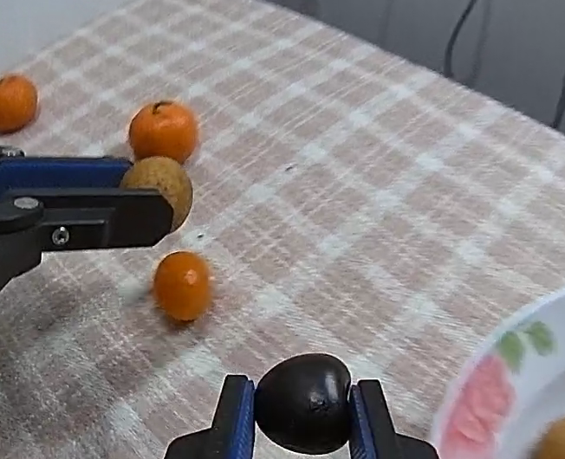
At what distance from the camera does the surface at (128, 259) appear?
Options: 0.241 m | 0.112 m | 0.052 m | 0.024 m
0.241 m
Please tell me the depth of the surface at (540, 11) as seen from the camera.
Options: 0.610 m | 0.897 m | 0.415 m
0.415 m
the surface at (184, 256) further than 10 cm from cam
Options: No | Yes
Yes
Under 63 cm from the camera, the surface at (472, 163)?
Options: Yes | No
Yes
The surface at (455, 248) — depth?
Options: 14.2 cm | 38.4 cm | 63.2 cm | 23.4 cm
23.4 cm
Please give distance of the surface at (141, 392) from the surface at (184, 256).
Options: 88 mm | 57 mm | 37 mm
57 mm
